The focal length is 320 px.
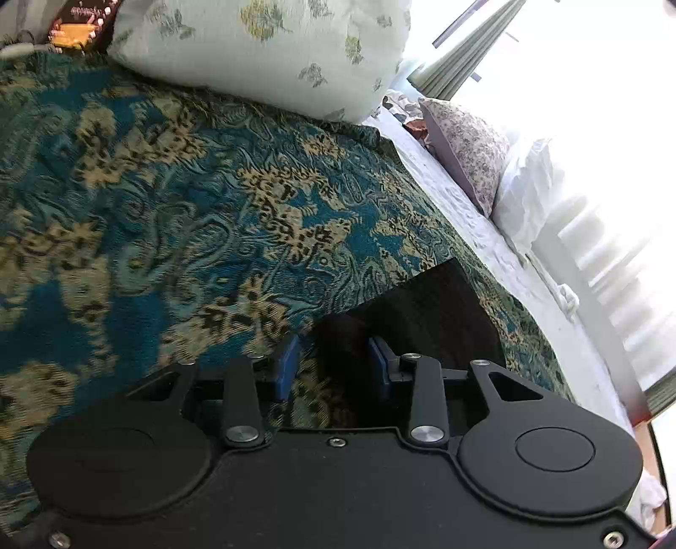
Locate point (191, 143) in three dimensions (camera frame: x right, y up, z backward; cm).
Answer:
(-11.3, 9.5, -21.3)

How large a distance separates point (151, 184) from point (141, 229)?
1.61 inches

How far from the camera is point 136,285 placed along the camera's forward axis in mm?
117

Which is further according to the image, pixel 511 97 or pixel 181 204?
pixel 511 97

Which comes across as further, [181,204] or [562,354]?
[562,354]

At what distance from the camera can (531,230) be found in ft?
2.823

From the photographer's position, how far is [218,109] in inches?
9.96

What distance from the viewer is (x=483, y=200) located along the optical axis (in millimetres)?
871

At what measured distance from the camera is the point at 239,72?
24.1 cm

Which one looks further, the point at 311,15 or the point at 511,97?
the point at 511,97

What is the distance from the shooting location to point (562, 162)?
1.218 metres

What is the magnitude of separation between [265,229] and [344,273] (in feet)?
0.217

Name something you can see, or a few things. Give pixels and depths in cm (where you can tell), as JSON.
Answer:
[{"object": "pants", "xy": [427, 312]}, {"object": "small patterned cushion", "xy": [468, 148], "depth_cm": 86.8}, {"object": "pale floral pillow", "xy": [271, 50], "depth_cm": 24.3}, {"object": "bedspread", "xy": [169, 219], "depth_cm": 15.8}]

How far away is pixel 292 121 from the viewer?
0.364 m

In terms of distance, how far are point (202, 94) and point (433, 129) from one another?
33.57 inches

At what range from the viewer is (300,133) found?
35.7 centimetres

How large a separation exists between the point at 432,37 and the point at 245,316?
169.3cm

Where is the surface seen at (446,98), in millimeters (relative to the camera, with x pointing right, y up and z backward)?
(558, 850, -1375)
